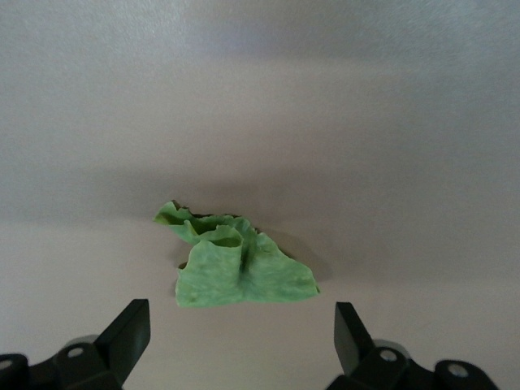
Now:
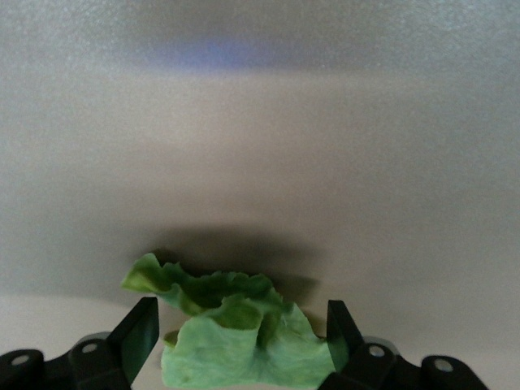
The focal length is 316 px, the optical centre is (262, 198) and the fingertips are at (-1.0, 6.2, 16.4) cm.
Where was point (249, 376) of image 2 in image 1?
[236, 291]
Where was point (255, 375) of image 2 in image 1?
[241, 292]
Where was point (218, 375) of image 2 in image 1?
[215, 294]
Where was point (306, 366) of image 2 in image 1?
[276, 283]
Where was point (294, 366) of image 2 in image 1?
[268, 283]
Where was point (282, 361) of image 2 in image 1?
[259, 277]
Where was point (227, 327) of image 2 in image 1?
[220, 245]
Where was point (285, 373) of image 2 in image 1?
[262, 289]
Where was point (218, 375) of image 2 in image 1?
[216, 294]
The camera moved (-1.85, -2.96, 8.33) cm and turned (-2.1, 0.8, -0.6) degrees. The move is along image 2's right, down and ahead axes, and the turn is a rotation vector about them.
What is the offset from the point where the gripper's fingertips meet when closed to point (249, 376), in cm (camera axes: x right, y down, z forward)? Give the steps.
Match in image 1: (236, 291)
Lens distortion: small
Corrected for the turn = (236, 291) rotated by (2.1, -0.8, 0.6) degrees = (231, 278)
Shift in y = 278 - 376 = -98 px
Pixels from centre = 278 - 198 = 80 px
Depth = (focal length * move down - pixels from centre * move ahead) / shift = (316 * (-2.96) - 80 * 8.33) / (-98) = (-935.36 - 666.4) / (-98) = -1601.76 / (-98) = 16.3 cm
Right of the camera = (x - centre x) * depth / focal length = (249 - 262) * 16.3 / 316 = -0.7 cm
Down from the camera = (y - centre y) * depth / focal length = (376 - 198) * 16.3 / 316 = 9.2 cm
From the fingertips = (right, down, depth) - fingertips = (-0.7, 9.2, 16.3) - (-1.0, 6.2, 16.4) = (0.3, 3.0, -0.1) cm
Between the fingers? no
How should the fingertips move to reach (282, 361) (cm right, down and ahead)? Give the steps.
Match in image 1: (259, 277)
Lens distortion: small
Corrected for the turn = (259, 277) rotated by (2.1, -0.8, 0.6) degrees = (254, 265)
Shift in y = 265 - 361 = -96 px
Pixels from centre = 265 - 198 = 67 px
Depth = (focal length * move down - pixels from centre * move ahead) / shift = (316 * (-2.96) - 67 * 8.33) / (-96) = (-935.36 - 558.11) / (-96) = -1493.47 / (-96) = 15.6 cm
Right of the camera = (x - centre x) * depth / focal length = (282 - 262) * 15.6 / 316 = 1.0 cm
Down from the camera = (y - centre y) * depth / focal length = (361 - 198) * 15.6 / 316 = 8.0 cm
From the fingertips = (right, down, depth) - fingertips = (1.0, 8.0, 15.6) - (-1.0, 6.2, 16.4) = (2.0, 1.8, -0.8) cm
Between the fingers? maybe
